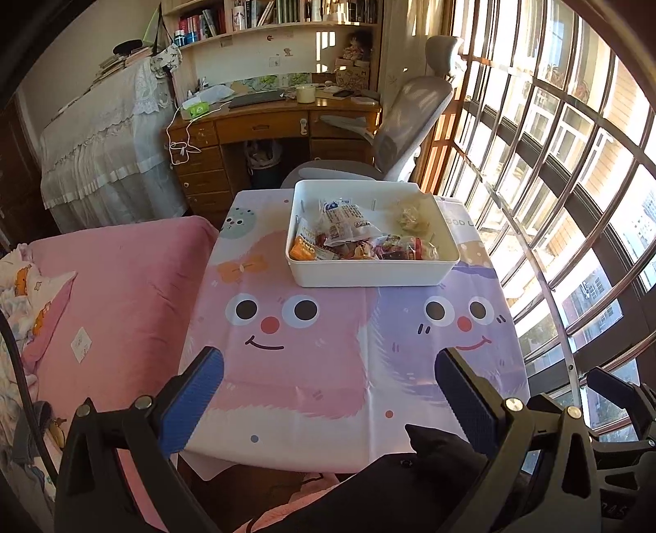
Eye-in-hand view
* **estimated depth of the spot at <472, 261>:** 51.8 centimeters
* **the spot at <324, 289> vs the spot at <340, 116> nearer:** The spot at <324, 289>
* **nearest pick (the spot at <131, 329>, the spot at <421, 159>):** The spot at <131, 329>
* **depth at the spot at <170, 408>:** 6.5 centimeters
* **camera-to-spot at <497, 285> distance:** 48.0 centimeters
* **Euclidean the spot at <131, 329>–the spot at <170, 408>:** 69.7 centimeters
